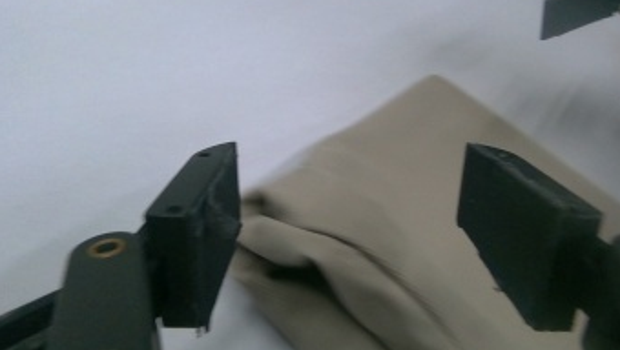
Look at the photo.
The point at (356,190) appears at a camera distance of 7.1 inches.
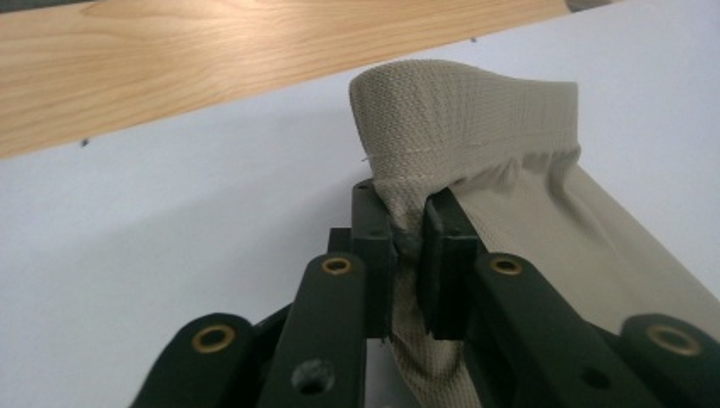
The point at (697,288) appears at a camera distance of 6.7 inches.
